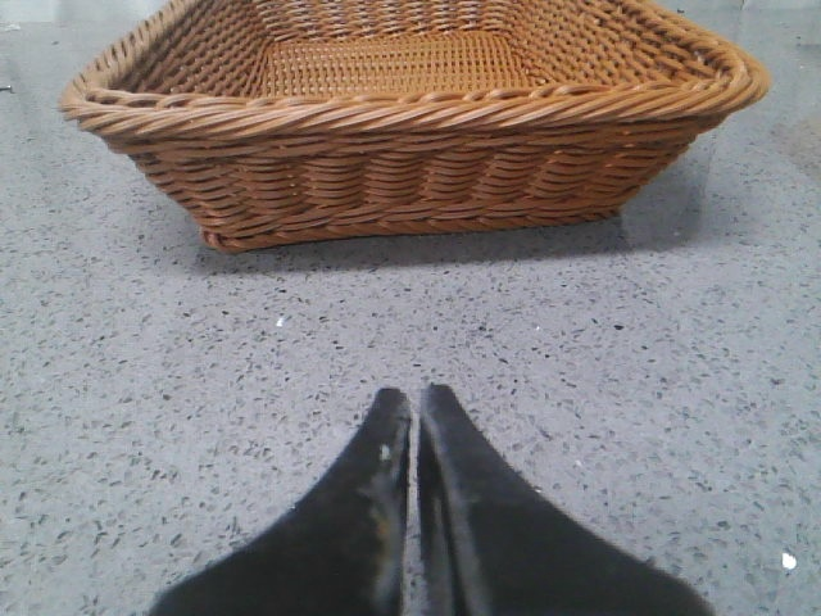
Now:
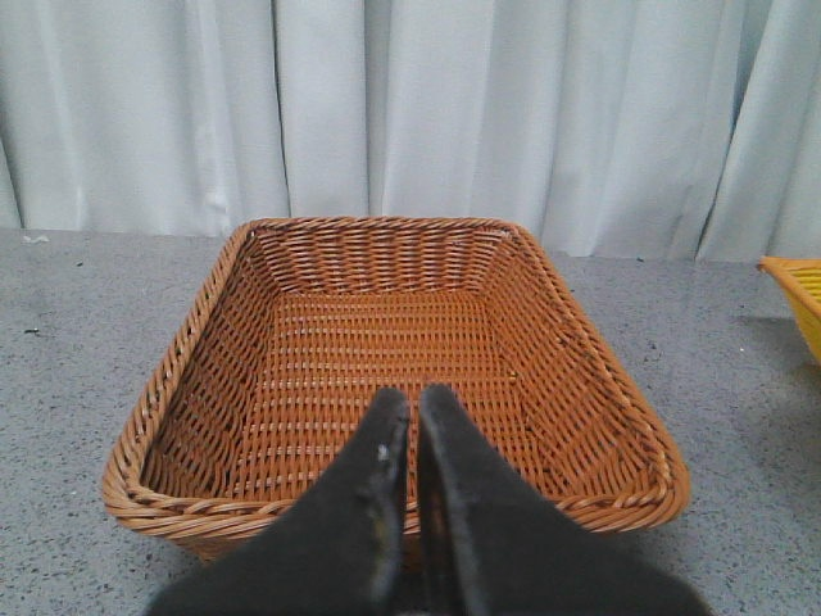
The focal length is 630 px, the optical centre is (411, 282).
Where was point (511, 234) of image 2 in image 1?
out of view
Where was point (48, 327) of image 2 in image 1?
[22, 86]
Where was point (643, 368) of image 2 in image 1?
hidden
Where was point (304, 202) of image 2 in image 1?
out of view
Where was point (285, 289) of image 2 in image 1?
[279, 39]
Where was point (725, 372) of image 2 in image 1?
[784, 84]
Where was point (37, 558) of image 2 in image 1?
[16, 243]
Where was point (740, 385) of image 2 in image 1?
[802, 92]
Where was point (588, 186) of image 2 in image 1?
out of view
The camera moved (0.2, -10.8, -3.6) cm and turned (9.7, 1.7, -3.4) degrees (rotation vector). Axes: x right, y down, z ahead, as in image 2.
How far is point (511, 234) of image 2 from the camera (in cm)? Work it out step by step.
Same point in image 1: out of view, so can't triangulate
Depth ≈ 52.4 cm
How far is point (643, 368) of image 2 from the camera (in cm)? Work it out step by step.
Same point in image 1: hidden, so can't triangulate
Depth ≈ 46.8 cm
